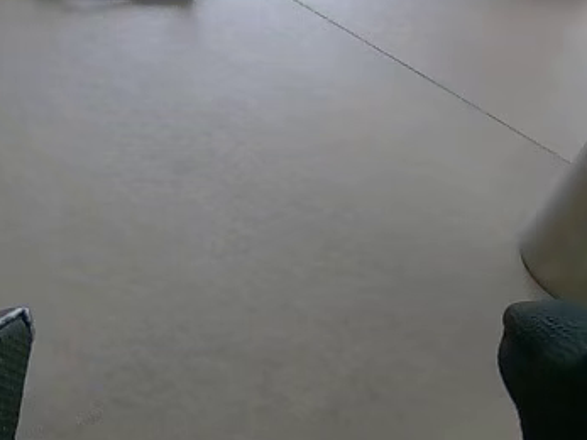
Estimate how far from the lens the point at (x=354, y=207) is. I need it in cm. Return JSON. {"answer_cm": 24.1}
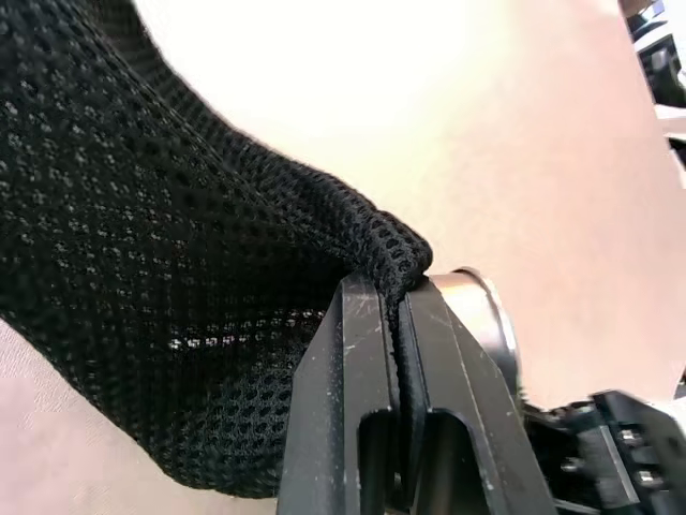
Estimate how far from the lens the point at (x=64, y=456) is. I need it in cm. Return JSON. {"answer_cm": 14.2}
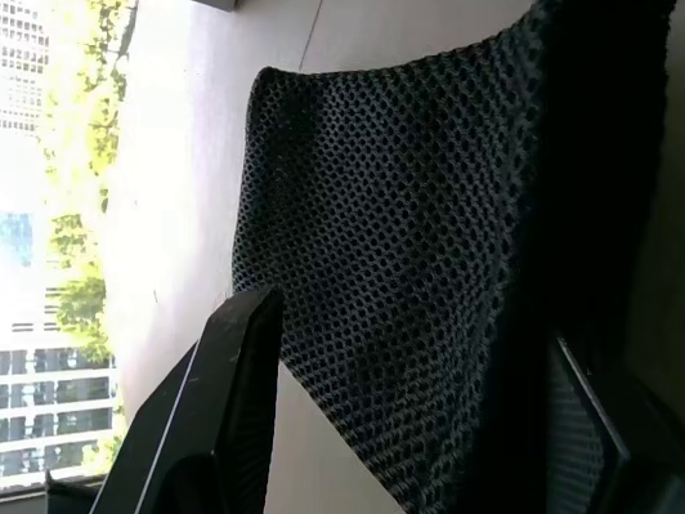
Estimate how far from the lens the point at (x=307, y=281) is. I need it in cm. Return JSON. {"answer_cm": 15.6}
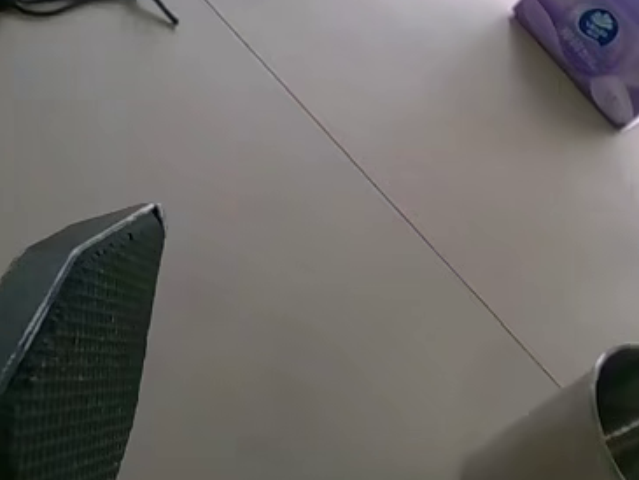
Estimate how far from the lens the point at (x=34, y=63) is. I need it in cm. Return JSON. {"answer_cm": 26.8}
